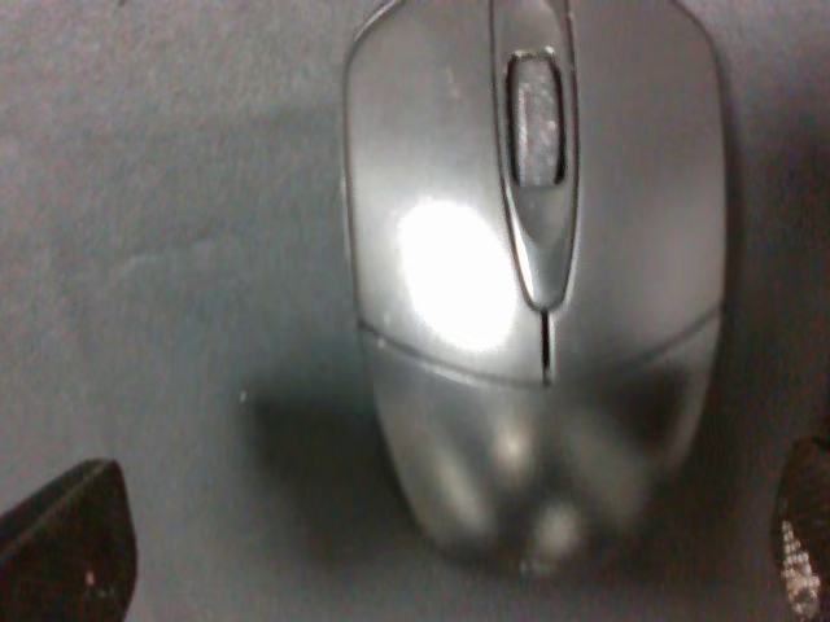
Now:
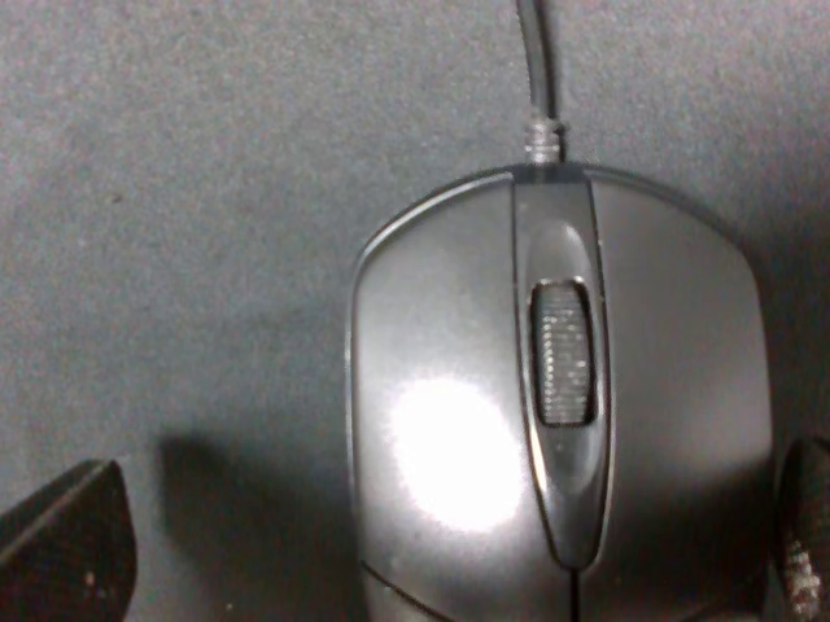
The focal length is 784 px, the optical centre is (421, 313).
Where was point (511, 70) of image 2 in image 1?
out of view
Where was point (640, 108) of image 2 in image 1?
out of view
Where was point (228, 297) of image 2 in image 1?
[229, 97]
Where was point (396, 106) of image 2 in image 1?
out of view
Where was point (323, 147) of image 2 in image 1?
out of view
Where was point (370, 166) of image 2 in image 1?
out of view
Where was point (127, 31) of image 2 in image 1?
out of view
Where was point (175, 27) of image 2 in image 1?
out of view
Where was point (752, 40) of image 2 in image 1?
out of view
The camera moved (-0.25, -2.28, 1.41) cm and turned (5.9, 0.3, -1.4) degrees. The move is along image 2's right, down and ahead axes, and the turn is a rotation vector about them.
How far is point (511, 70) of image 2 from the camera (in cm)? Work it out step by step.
Same point in image 1: out of view, so can't triangulate
Depth ≈ 12.6 cm
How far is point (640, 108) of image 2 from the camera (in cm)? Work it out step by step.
Same point in image 1: out of view, so can't triangulate
Depth ≈ 12.7 cm
